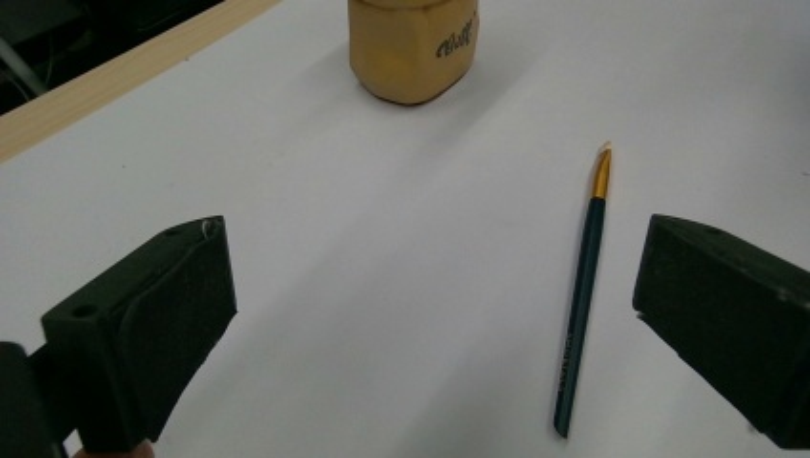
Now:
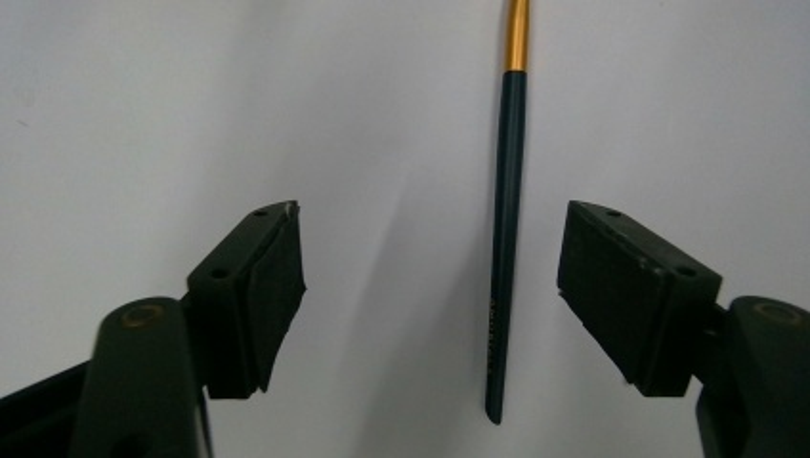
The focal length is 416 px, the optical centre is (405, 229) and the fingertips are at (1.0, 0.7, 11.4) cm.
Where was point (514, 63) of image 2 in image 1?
[598, 195]
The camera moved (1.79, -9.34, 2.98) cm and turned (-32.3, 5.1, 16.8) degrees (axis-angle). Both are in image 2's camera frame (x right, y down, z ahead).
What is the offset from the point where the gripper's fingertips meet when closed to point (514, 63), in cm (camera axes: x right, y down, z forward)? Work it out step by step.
Match in image 1: (598, 195)
Lens distortion: small
With the camera's turn undone = (598, 195) rotated by (32.3, -5.1, -16.8) degrees = (540, -144)
Shift in y = -144 - 63 = -207 px
Pixels from centre = -144 - 229 = -373 px
Depth = (focal length * move down - pixels from centre * move ahead) / shift = (416 * (-9.34) - (-373) * 2.98) / (-207) = (-3885.44 - (-1111.54)) / (-207) = -2773.9 / (-207) = 13.4 cm
Right of the camera = (x - centre x) * depth / focal length = (514 - 405) * 13.4 / 416 = 3.5 cm
Down from the camera = (y - centre y) * depth / focal length = (63 - 229) * 13.4 / 416 = -5.3 cm
From the fingertips = (right, down, depth) - fingertips = (3.5, -5.3, 13.4) - (1.0, 0.7, 11.4) = (2.5, -6.0, 2.0) cm
Between the fingers? no
